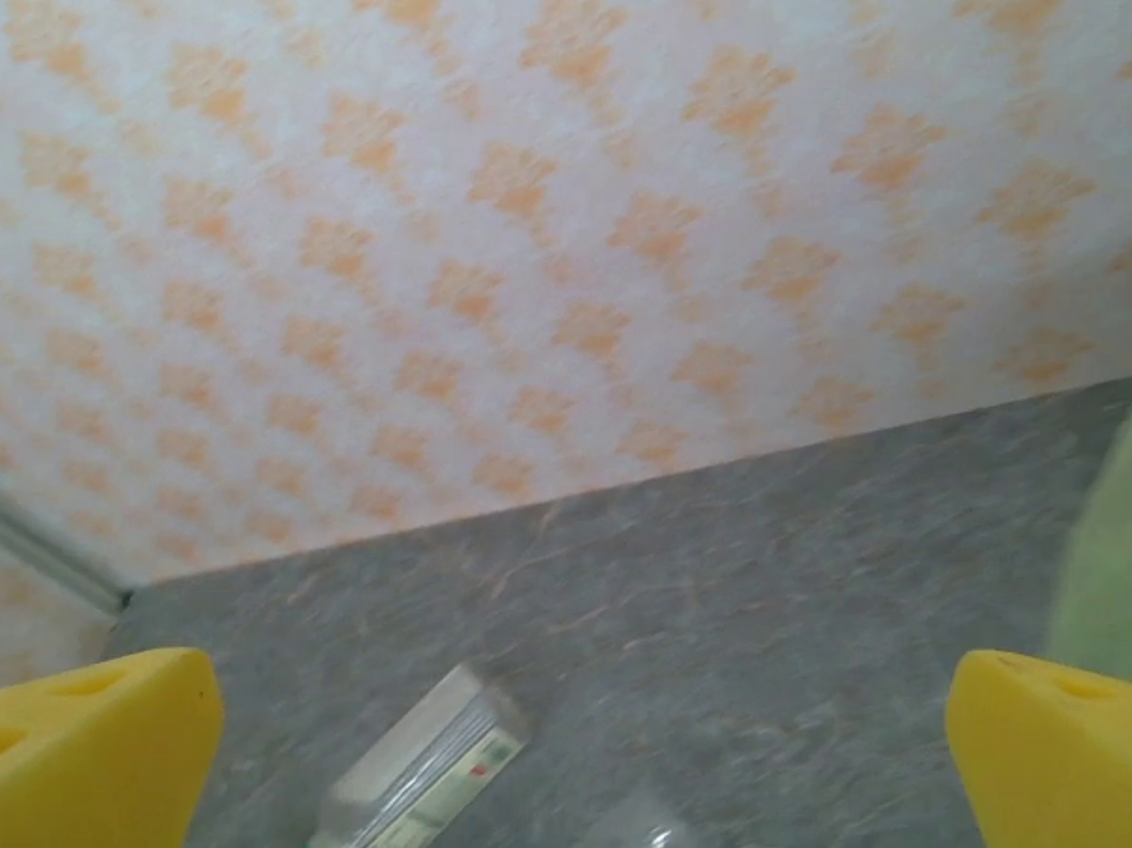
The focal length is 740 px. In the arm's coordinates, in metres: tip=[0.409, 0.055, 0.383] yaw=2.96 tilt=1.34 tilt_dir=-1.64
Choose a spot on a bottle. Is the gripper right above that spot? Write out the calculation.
Bottle: at (457, 738)
Spot straight below the gripper: below the picture
Offset right in the picture ≈ -0.227 m
Offset up in the picture ≈ 0.169 m
Picture right, in the arm's axes = (cos(yaw), sin(yaw)) = (cos(2.96), sin(2.96)) = (-0.984, 0.181)
Picture up, in the arm's axes = (-sin(yaw), cos(yaw)) = (-0.181, -0.984)
Move = offset right × picture right + offset up × picture up = -0.227 × (-0.984, 0.181) + 0.169 × (-0.181, -0.984) = (0.193, -0.207) m
Target = tip + move = (0.409, 0.055) + (0.193, -0.207) = (0.602, -0.152) m
Distance to move = √(0.193² + (-0.207)²) = 0.283 m
Lined up (within 0.02 m)? 0.283 ≥ 0.02, so no
